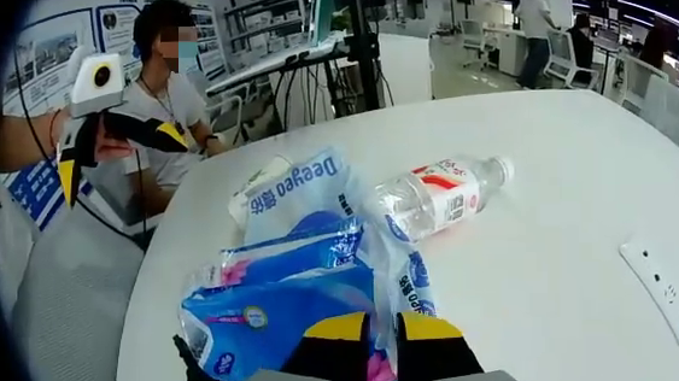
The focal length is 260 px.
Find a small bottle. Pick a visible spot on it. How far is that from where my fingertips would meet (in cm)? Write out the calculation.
Where the fingertips would meet: at (398, 302), depth ≈ 12.8 cm
Small bottle: at (432, 197), depth ≈ 20.3 cm
Ahead = object depth − fingertip depth = 20.3 − 12.8 = 7.5 cm
Right of the fingertips ≈ 3.3 cm
Down from the fingertips ≈ -5.7 cm
Distance = √(ahead² + right² + down²) = √(7.5² + 3.3² + (-5.7)²) = 10.0 cm
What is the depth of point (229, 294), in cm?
12.7
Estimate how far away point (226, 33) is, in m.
3.326
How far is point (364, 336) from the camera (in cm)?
8.6
